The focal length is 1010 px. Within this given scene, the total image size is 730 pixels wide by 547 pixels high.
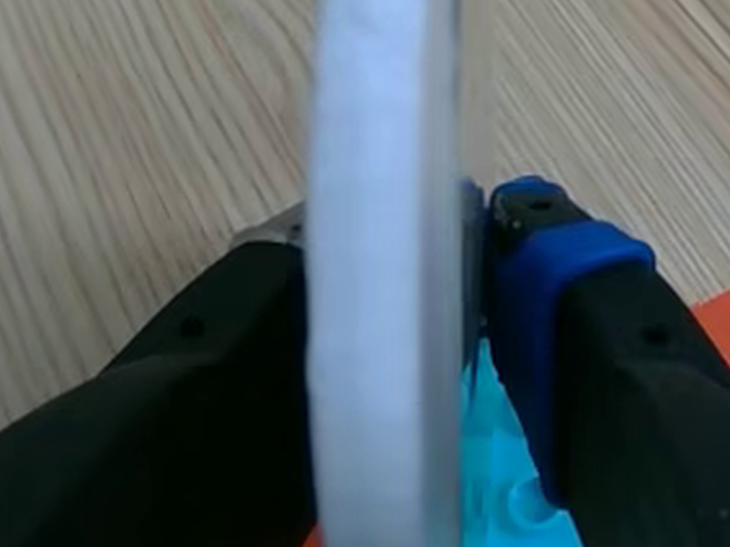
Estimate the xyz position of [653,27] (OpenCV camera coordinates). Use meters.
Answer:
(0.069, -0.059, 0.232)

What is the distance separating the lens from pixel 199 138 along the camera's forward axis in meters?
0.221

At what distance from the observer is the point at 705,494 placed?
6.8cm

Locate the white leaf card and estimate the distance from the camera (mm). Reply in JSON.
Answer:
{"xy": [390, 94], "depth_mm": 68}

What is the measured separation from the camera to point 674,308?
3.69 inches

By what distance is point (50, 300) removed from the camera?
206 mm

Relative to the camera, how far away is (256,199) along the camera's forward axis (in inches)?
8.45

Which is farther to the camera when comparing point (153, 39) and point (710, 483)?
point (153, 39)

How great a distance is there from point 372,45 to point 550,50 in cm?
17.0

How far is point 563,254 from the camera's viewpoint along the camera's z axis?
0.340 ft

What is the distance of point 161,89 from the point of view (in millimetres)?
227

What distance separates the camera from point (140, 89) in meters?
0.227

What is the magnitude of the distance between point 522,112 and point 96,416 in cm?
15.6

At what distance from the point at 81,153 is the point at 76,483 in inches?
6.09

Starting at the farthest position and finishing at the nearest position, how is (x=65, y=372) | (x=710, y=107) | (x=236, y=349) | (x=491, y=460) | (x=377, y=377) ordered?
1. (x=710, y=107)
2. (x=65, y=372)
3. (x=491, y=460)
4. (x=236, y=349)
5. (x=377, y=377)

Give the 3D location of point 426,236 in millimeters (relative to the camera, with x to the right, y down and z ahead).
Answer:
(4, -3, 70)

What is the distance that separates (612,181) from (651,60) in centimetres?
3.6

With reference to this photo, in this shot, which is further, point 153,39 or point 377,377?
point 153,39
